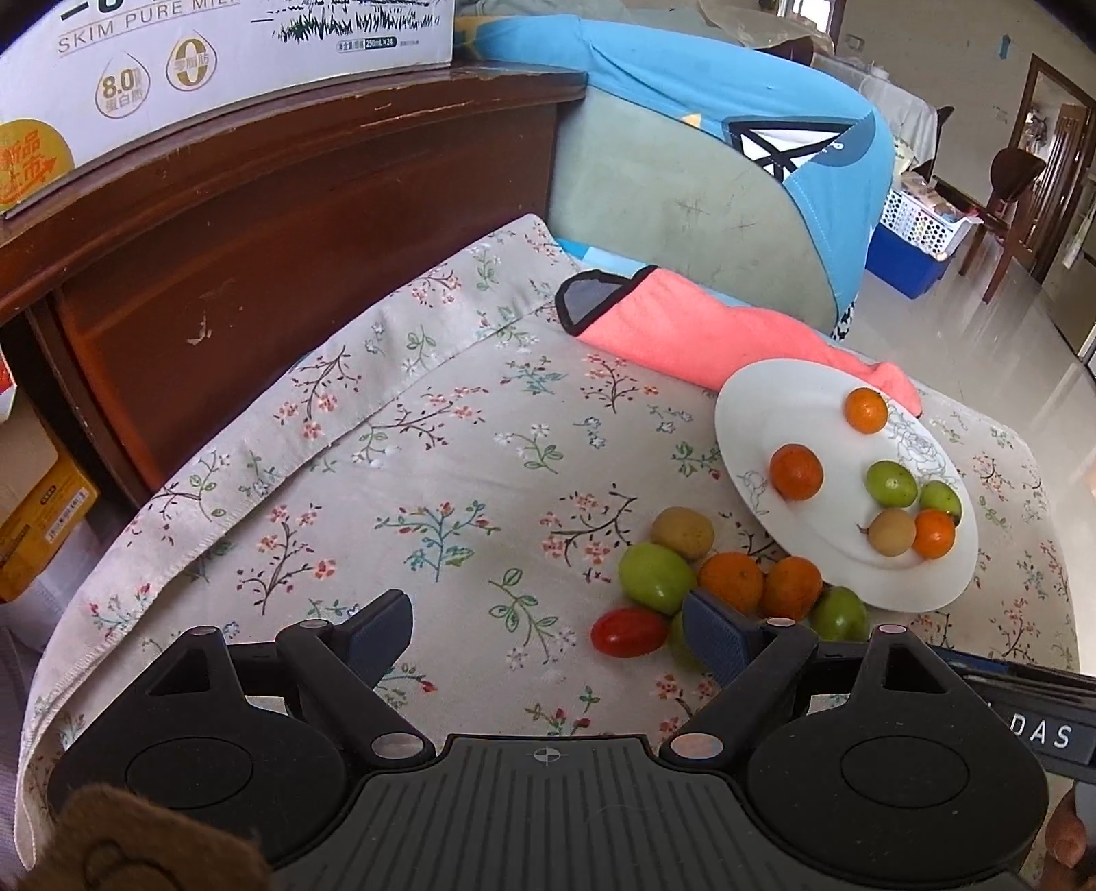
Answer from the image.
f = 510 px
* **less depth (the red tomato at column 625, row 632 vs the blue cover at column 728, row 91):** The red tomato.
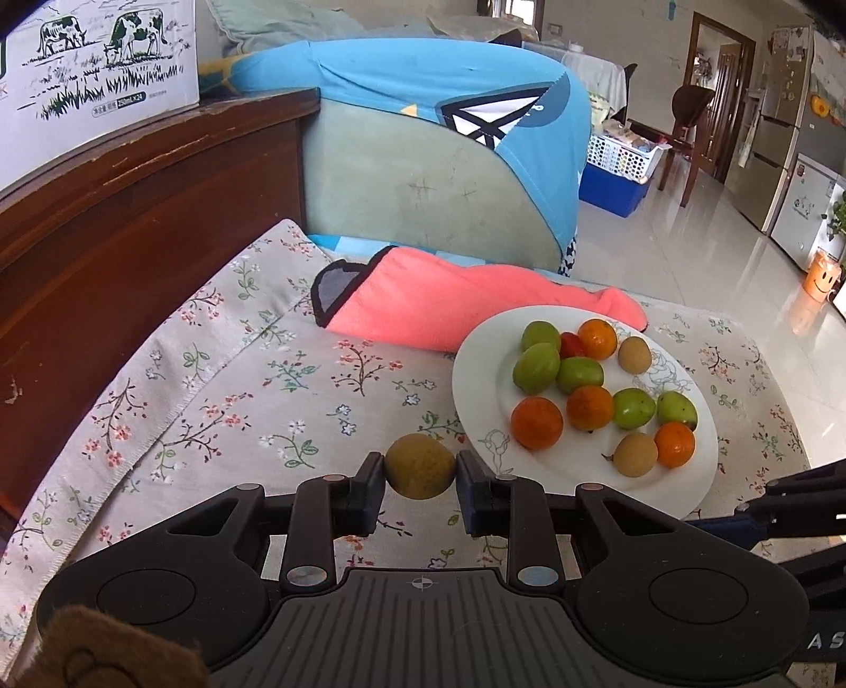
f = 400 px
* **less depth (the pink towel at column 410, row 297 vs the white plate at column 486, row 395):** The white plate.
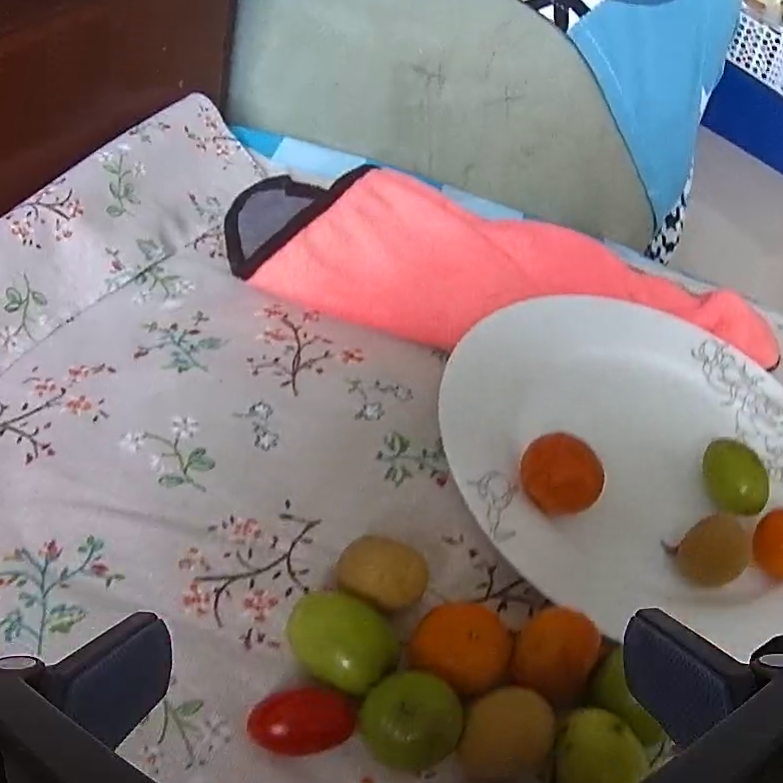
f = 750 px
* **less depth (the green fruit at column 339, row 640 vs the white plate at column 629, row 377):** The green fruit.
